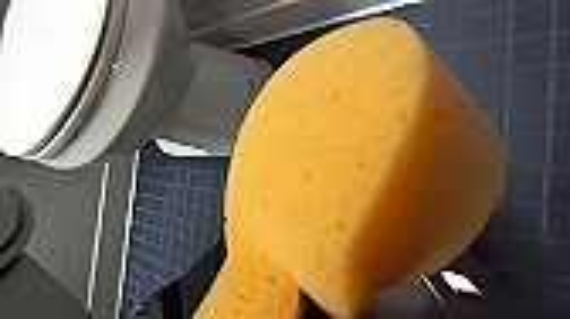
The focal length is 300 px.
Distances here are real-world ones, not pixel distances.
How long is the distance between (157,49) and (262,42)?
18.60 inches

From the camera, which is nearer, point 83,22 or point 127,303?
point 83,22

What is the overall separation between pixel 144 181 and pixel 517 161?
41.93 inches

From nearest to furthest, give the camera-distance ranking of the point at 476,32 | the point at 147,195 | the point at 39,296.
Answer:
the point at 39,296 → the point at 476,32 → the point at 147,195

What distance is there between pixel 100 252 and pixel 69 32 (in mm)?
897

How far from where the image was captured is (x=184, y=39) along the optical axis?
48.6 cm

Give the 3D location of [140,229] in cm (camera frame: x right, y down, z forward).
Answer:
(-49.1, 24.2, 106.7)

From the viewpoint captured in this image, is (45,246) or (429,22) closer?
(429,22)

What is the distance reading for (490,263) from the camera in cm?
46.6

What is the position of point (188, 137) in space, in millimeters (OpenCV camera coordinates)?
(-197, -55, 658)

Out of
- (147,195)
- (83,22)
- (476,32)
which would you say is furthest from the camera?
(147,195)

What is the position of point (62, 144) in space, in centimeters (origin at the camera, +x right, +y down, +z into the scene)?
(-32.1, -2.7, 44.1)

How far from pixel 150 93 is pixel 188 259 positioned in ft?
2.035

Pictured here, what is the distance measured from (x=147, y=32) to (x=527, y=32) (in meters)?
0.567

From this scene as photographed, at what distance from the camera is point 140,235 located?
106.2cm

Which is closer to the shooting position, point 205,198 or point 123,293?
point 205,198

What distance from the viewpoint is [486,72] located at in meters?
0.488

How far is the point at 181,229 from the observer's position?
3.047 ft

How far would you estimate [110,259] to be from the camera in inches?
42.52

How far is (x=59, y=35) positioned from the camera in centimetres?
41.6

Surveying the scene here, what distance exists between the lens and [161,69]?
41.8 cm

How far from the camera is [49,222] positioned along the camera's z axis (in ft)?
3.071

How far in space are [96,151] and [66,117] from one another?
0.269ft
